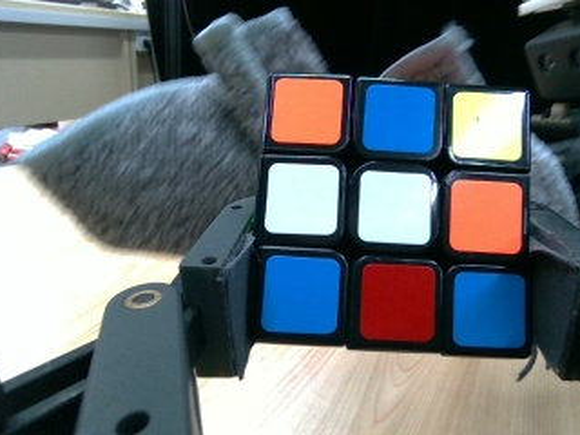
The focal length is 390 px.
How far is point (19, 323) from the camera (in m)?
0.248
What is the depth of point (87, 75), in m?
1.583
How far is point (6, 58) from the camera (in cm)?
132.2
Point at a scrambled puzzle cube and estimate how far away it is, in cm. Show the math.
Location: (392, 220)
Edges: (258, 206), (526, 223)
Span in pixels = √((526 − 258)² + (223 − 206)²) = 269 px
Physical span ≈ 5.7 cm
Depth = focal length × physical span ÷ span in pixels = 390 × 5.7 ÷ 269 = 8.3 cm
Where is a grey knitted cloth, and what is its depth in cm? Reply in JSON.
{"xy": [149, 165], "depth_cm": 13.2}
